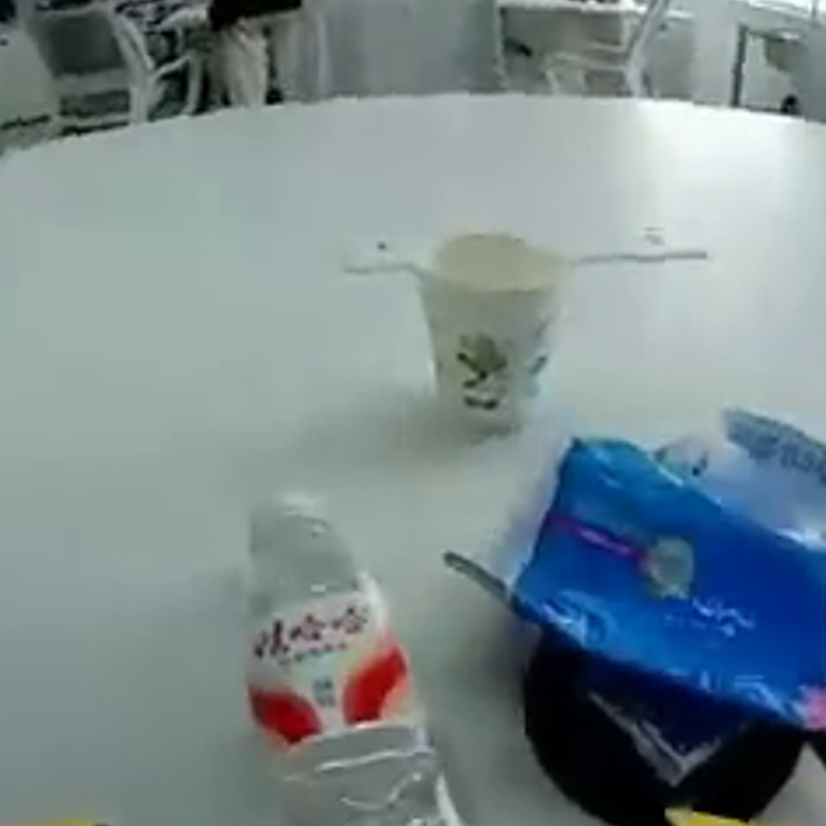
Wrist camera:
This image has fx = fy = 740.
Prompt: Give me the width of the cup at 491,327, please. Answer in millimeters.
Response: 58 mm.

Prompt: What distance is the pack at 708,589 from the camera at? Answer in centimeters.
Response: 22.0 cm.

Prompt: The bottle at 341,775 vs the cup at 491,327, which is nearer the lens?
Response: The bottle.

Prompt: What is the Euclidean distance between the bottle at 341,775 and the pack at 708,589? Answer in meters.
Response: 0.128 m.

